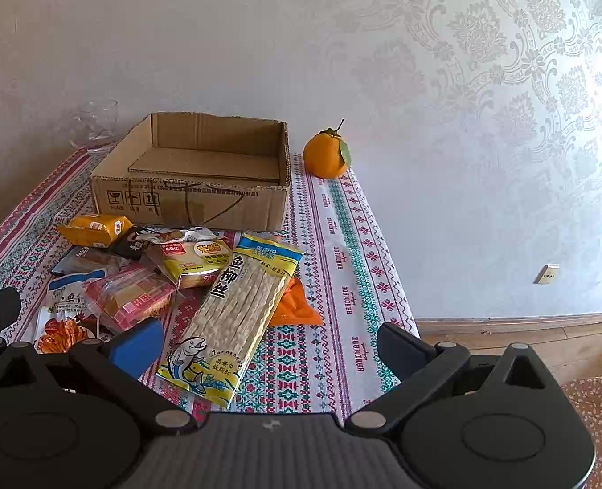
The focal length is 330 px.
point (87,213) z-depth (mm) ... 392
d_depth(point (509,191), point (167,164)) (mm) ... 232
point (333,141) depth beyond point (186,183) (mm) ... 197
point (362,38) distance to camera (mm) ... 518
